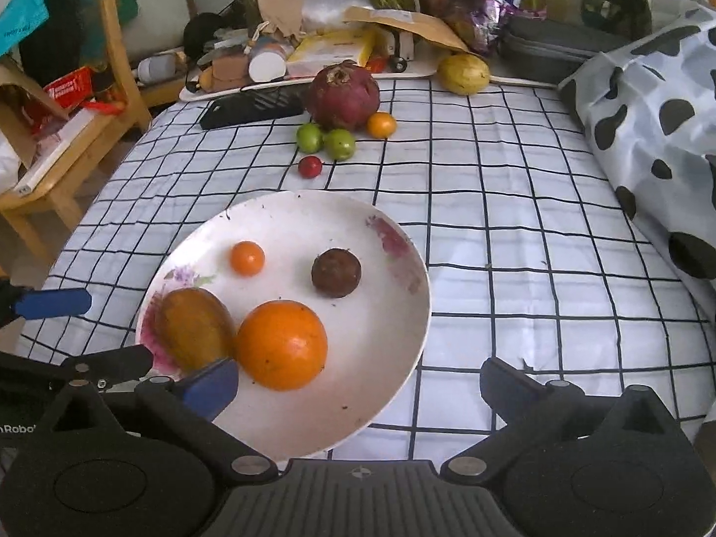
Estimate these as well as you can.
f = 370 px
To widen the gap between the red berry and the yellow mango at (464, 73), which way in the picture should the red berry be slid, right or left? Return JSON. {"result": "left"}
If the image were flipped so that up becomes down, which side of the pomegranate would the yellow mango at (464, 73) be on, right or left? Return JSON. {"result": "right"}
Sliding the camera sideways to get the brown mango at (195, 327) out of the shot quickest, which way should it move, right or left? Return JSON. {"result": "right"}
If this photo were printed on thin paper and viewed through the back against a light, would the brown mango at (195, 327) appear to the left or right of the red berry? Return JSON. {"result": "right"}
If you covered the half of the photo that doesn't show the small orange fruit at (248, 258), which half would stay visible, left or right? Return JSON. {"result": "left"}
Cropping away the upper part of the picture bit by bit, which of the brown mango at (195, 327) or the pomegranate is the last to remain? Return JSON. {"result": "the brown mango"}
